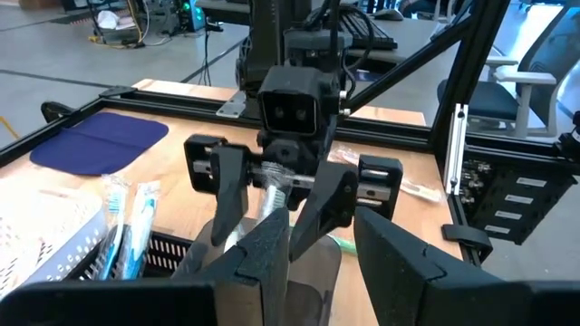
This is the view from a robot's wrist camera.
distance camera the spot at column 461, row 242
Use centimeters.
38.3 cm
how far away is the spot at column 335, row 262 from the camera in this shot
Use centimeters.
27.5 cm
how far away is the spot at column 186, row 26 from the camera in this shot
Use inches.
171.8 in
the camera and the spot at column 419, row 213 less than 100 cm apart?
Yes
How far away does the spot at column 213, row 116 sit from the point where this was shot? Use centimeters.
61.2 cm
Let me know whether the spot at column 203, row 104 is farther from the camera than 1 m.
No
